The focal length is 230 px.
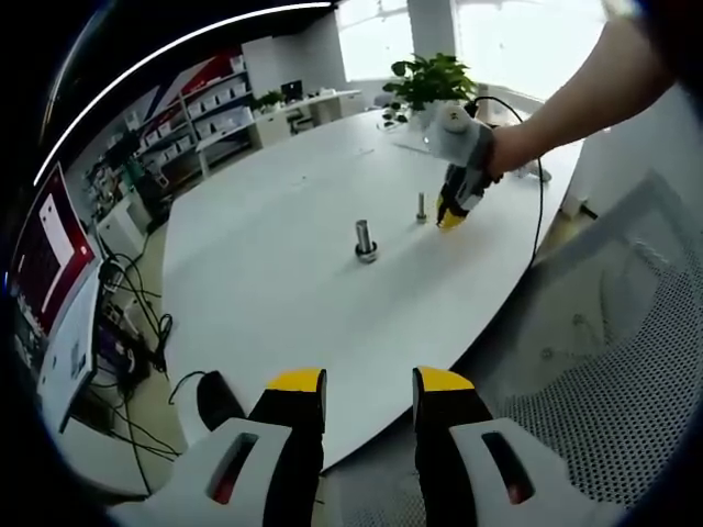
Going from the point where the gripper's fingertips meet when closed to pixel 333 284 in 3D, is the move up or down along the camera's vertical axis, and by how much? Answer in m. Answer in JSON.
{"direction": "up", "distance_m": 0.024}

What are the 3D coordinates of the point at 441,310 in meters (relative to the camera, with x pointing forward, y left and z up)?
(0.295, -0.100, -0.057)

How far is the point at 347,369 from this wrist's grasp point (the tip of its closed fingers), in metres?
0.154

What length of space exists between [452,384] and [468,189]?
272mm

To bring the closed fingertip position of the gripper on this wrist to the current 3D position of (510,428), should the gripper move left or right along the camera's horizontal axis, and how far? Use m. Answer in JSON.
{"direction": "right", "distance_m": 0.049}

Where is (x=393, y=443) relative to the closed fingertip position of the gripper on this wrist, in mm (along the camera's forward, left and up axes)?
(75, -33, -142)

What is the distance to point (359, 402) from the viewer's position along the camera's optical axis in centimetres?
23.0

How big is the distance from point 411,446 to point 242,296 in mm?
339

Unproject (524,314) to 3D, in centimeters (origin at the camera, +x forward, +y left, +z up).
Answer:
(27.1, -22.6, -6.8)

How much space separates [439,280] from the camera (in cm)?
32.6

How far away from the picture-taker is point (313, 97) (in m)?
2.978

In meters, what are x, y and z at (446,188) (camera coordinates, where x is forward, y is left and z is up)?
(0.336, -0.127, 0.124)

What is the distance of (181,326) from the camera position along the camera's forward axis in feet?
1.071

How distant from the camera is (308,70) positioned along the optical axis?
12.316ft

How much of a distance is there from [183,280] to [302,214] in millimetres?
322

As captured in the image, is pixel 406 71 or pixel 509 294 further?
pixel 406 71

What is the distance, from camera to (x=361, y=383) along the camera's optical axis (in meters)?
0.245

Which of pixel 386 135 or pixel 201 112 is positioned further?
pixel 201 112

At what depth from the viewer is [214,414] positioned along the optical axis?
0.206m

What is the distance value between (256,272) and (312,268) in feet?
0.366

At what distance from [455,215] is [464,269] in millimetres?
83

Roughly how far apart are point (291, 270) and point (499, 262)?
0.344 m

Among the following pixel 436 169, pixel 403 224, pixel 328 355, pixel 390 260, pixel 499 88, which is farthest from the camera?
pixel 499 88

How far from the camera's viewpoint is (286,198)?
55.7 cm

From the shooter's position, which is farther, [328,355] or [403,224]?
[403,224]

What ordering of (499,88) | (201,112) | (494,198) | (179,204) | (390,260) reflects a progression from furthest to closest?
1. (201,112)
2. (499,88)
3. (179,204)
4. (494,198)
5. (390,260)

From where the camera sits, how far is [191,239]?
1.701ft
